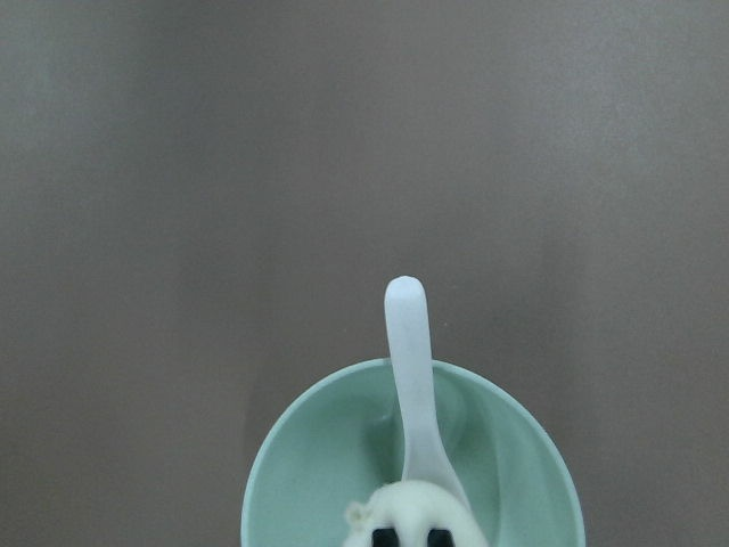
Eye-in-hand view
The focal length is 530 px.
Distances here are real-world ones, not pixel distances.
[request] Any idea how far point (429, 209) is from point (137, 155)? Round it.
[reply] 7 inches
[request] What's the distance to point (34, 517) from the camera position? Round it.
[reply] 11 inches
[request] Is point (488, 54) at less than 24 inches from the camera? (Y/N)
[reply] Y
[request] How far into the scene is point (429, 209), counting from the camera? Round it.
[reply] 11 inches
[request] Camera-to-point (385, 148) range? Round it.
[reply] 12 inches
